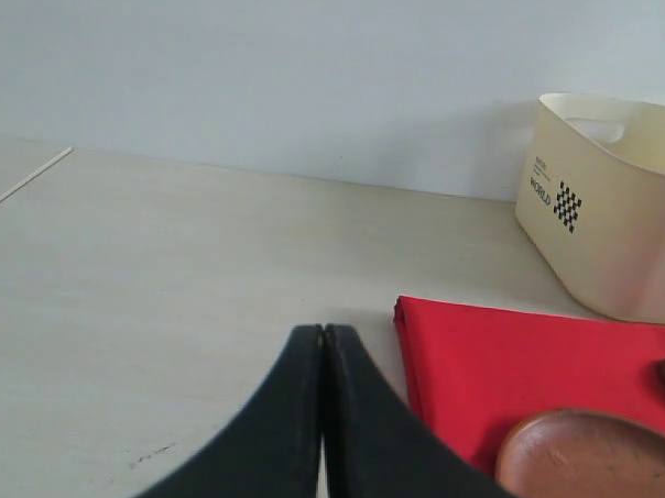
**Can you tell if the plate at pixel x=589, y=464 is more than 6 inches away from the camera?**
Yes

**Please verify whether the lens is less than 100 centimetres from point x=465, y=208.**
Yes

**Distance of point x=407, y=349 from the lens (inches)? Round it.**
About 15 inches.

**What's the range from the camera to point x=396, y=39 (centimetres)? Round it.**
Point x=396, y=39 sits about 56 centimetres away.

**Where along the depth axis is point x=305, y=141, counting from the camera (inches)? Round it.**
Close to 25 inches.

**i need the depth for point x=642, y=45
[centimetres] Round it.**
The depth is 56 centimetres.

